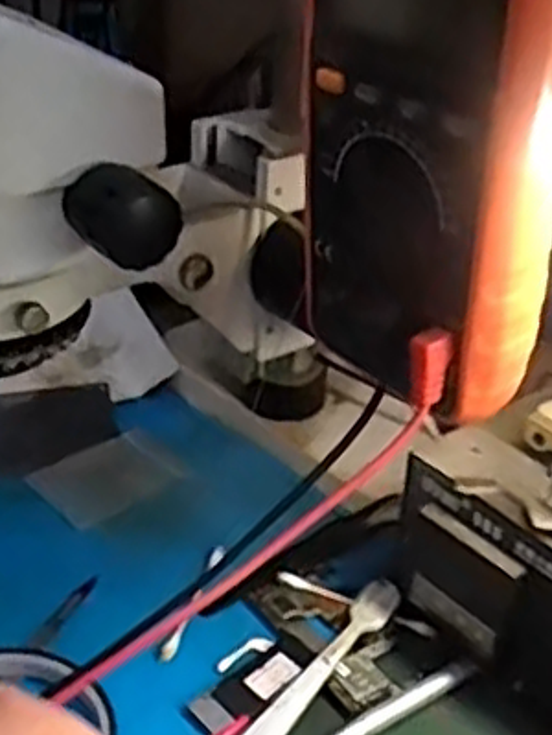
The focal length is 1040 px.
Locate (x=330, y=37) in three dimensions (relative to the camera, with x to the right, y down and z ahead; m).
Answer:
(0.017, -0.103, 0.328)

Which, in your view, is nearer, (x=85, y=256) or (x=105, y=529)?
(x=85, y=256)

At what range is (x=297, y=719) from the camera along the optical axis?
1.314 feet

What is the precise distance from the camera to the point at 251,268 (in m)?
0.47

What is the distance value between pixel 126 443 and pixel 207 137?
0.17m

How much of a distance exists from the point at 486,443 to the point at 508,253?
0.13m

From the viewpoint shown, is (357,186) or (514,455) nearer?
(357,186)

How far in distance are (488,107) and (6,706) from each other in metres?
0.20

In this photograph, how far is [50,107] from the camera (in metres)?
0.34

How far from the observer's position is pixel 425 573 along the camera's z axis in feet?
1.43

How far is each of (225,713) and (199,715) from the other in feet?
0.03

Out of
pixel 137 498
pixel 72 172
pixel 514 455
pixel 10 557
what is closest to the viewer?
pixel 72 172

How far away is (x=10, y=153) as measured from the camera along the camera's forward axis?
1.119 feet

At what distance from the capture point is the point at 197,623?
0.44 m

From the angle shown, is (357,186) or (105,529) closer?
(357,186)

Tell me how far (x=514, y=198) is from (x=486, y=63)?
0.137 feet

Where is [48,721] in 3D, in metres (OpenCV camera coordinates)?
(-0.053, 0.083, 0.241)

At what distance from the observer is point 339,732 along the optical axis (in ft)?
1.32

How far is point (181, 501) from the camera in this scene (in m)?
0.51

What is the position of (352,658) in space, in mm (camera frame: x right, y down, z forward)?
(31, 119, 428)

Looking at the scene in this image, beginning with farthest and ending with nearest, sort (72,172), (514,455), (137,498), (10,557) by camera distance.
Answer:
(137,498)
(10,557)
(514,455)
(72,172)

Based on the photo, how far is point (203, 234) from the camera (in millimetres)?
440

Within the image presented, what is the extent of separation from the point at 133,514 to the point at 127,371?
0.12 meters
